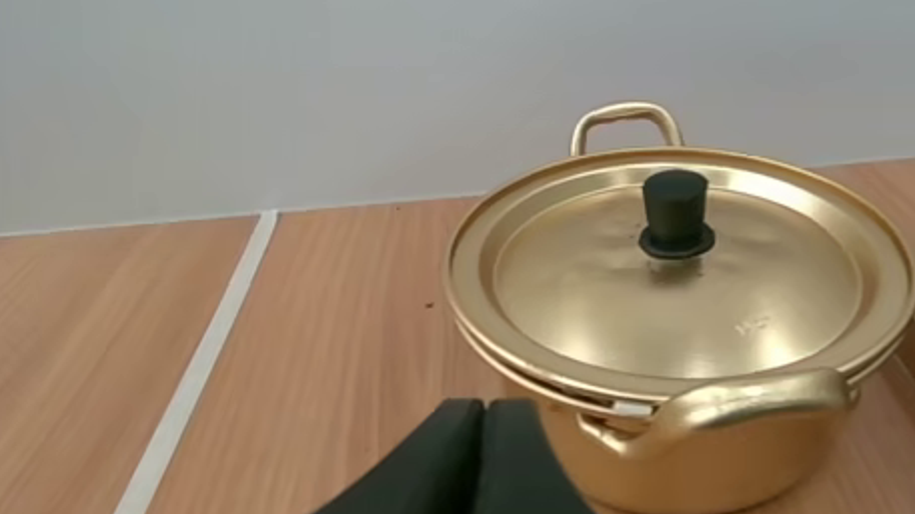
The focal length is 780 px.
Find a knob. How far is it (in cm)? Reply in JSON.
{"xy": [675, 233], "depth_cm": 27.7}
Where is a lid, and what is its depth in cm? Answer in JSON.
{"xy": [631, 273], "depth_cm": 27.4}
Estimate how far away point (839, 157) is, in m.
0.511
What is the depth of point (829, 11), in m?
0.459
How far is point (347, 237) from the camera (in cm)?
46.5
